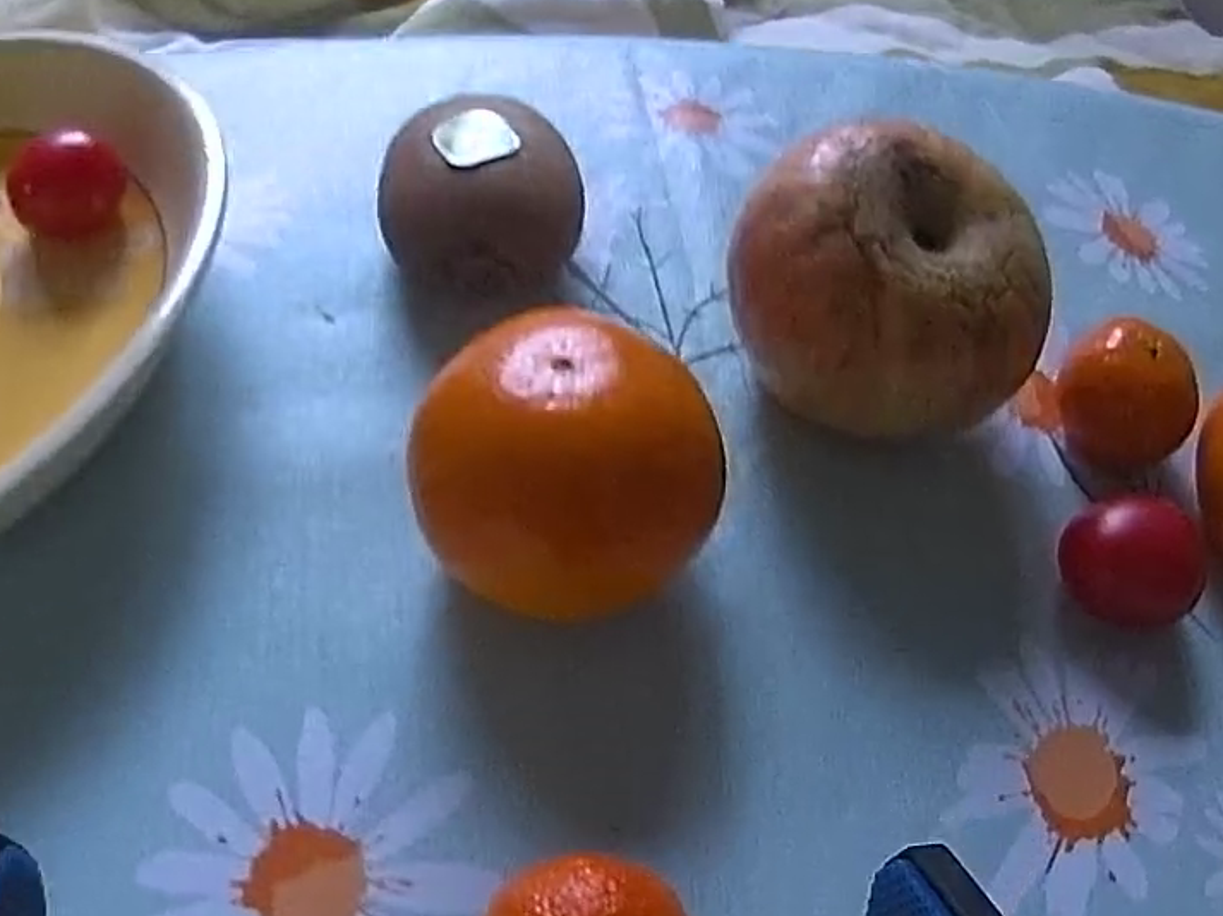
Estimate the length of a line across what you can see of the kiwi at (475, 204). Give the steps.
Real size ≈ 4.9 cm
Edge pixels: (380, 227), (582, 180)
Size in pixels = √((582 − 380)² + (227 − 180)²) = 207 px
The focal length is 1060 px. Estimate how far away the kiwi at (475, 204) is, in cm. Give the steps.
Distance from the camera = focal length × real size / size in pixels = 1060 × 4.9 / 207 = 25.1 cm
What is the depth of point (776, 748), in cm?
19.3
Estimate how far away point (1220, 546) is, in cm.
20.7
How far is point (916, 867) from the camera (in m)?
0.101
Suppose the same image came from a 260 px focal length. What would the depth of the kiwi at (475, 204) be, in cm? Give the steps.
Distance from the camera = focal length × real size / size in pixels = 260 × 4.9 / 207 = 6.2 cm
